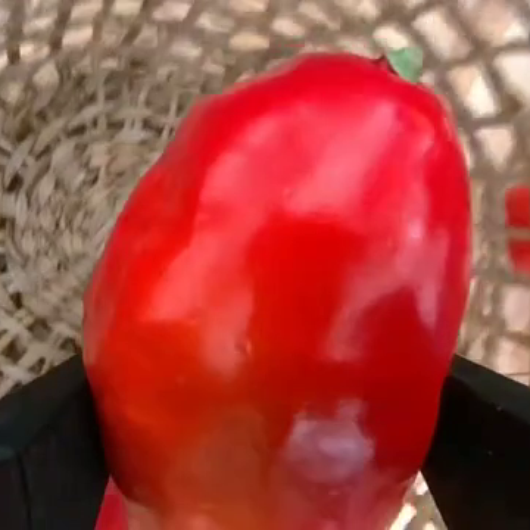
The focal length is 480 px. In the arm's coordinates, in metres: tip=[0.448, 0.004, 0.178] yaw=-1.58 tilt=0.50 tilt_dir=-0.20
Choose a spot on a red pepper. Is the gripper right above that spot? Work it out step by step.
Red pepper: pixel (283, 280)
Where the gripper would land: (263, 348)
Offset right in the picture ≈ -0.006 m (as if seen from straight overhead; perspective puts the point's pixel right of the landing spot)
Offset up in the picture ≈ 0.011 m
Picture right, in the arm's axes = (cos(yaw), sin(yaw)) = (cos(-1.58), sin(-1.58)) = (-0.009, -1.000)
Picture up, in the arm's axes = (-sin(yaw), cos(yaw)) = (1.000, -0.009)
Move = offset right × picture right + offset up × picture up = -0.006 × (-0.009, -1.000) + 0.011 × (1.000, -0.009) = (0.011, 0.006) m
New position = tip + move = (0.448, 0.004) + (0.011, 0.006) = (0.459, 0.010) m
Distance to move = √(0.011² + 0.006²) = 0.013 m
Lined up (within 0.02 m)? 0.013 < 0.02, so yes
